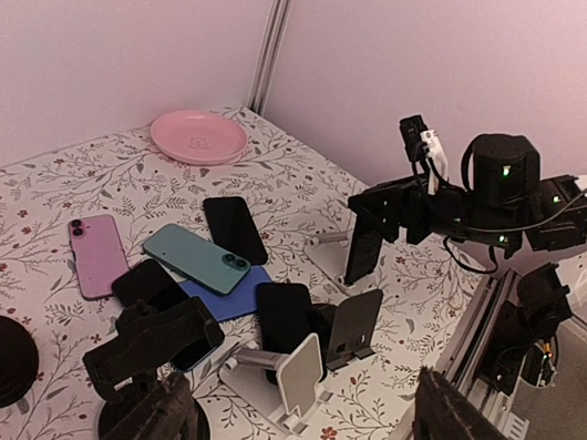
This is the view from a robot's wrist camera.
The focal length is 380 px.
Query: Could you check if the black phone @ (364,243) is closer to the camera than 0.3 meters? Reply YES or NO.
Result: NO
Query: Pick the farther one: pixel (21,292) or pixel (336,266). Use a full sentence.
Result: Of pixel (21,292) and pixel (336,266), the camera is farther from pixel (336,266).
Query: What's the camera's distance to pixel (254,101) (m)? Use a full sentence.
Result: The camera is separated from pixel (254,101) by 0.952 meters.
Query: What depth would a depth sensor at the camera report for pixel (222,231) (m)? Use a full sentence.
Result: From the viewpoint of this photo, pixel (222,231) is 0.563 meters away.
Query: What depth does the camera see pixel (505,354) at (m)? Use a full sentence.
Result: The depth of pixel (505,354) is 0.491 meters.
